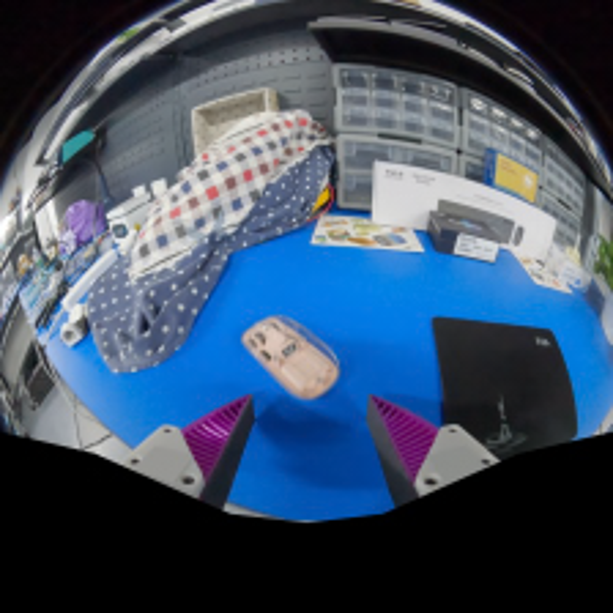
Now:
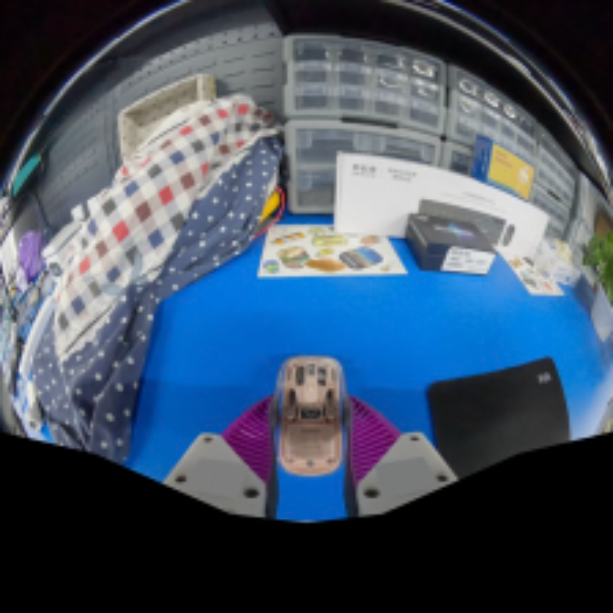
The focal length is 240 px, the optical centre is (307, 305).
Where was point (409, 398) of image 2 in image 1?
[416, 322]
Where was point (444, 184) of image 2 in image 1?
[458, 188]
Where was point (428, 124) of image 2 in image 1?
[445, 140]
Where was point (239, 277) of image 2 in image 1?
[295, 244]
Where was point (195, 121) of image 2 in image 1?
[268, 127]
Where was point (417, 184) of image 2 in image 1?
[435, 187]
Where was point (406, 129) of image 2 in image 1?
[428, 144]
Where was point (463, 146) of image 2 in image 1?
[475, 158]
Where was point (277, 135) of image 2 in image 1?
[329, 145]
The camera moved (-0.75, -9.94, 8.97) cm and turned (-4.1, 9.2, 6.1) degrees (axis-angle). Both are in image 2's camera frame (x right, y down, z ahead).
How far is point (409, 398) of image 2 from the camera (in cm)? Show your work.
Match in image 1: (416, 322)
Lens distortion: too large to triangulate
Estimated depth ≈ 20.2 cm
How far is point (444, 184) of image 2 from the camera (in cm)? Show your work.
Match in image 1: (458, 188)
Lens distortion: too large to triangulate
Estimated depth ≈ 31.6 cm
